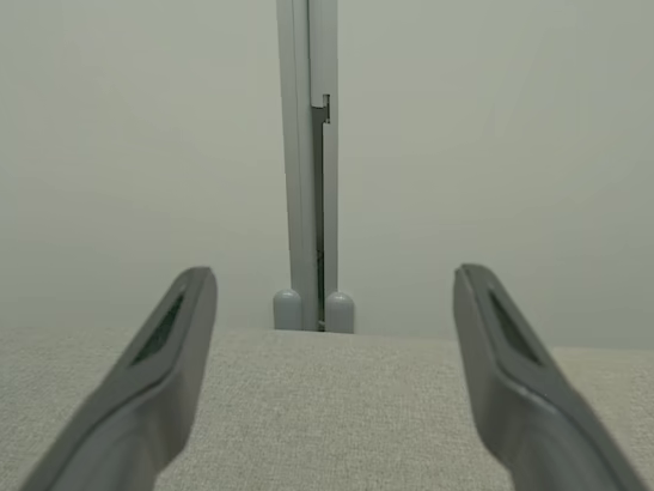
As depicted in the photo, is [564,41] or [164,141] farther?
[164,141]

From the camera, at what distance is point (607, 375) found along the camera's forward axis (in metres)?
0.408

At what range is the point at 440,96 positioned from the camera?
678 mm

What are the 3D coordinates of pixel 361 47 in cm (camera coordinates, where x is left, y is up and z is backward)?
(-3.9, 22.6, -67.0)

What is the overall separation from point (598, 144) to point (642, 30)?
5.02 inches

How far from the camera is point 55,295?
85.8 cm

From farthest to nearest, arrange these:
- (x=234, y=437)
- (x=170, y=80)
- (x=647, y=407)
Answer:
(x=170, y=80) → (x=647, y=407) → (x=234, y=437)

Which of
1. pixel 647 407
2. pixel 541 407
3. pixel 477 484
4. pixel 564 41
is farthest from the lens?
pixel 564 41

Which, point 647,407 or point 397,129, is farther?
point 397,129

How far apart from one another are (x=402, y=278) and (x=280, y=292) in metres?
0.166

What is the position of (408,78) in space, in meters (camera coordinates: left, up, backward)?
(-0.093, 0.191, -0.675)

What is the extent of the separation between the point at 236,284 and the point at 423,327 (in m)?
0.261

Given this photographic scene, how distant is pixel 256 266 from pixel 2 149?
372 millimetres

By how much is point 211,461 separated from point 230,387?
0.073 m

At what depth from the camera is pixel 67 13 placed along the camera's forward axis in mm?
700

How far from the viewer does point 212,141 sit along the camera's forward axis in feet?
2.421

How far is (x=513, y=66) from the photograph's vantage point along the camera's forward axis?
654 millimetres

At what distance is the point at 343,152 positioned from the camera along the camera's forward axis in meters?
0.719

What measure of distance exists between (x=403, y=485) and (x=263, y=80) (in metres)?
0.524

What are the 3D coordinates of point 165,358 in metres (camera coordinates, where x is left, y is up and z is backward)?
(0.023, -0.016, -0.083)

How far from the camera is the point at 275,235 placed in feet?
2.544

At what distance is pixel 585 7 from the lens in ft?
2.043

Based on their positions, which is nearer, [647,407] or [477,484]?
[477,484]
